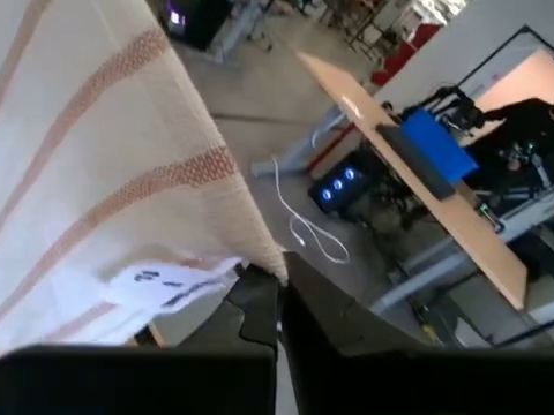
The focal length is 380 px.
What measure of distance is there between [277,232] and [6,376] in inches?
96.06

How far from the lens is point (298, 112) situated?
417.2 cm

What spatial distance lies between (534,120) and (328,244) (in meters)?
2.050

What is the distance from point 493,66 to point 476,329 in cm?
268.6

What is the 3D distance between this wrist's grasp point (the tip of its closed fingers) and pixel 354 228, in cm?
324.5

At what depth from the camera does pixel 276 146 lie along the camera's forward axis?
3295 mm

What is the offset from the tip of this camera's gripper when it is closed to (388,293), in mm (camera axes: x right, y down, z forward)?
(758, 573, 2542)

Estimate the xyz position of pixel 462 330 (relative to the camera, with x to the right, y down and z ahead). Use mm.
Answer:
(1429, 955, 3032)

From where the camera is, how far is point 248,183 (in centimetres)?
262.0

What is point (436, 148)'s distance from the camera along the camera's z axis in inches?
104.92

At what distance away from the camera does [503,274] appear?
210.2 centimetres

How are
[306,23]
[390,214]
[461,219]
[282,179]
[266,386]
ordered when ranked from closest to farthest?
[266,386], [461,219], [282,179], [390,214], [306,23]

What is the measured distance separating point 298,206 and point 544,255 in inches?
71.12

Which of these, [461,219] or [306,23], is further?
[306,23]

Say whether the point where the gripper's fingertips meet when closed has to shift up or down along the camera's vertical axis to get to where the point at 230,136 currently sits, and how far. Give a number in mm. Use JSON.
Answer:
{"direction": "up", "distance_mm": 570}

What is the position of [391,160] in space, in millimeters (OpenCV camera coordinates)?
(642, -264, 2185)

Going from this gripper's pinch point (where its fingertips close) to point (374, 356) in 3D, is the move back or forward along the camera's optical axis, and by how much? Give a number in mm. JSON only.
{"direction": "back", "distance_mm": 59}

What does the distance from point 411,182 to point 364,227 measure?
51.26 inches

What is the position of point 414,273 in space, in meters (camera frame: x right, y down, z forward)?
(1.157, 0.562, 3.281)

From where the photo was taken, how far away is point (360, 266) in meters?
2.902

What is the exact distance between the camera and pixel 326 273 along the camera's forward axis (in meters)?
2.535

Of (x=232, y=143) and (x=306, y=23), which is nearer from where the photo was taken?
(x=232, y=143)

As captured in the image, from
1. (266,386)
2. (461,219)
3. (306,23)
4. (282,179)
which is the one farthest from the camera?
(306,23)

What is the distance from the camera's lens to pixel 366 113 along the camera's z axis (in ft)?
8.130

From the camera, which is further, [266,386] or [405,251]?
[405,251]

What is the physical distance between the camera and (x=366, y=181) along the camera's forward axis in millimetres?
2938

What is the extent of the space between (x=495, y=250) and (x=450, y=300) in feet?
3.437
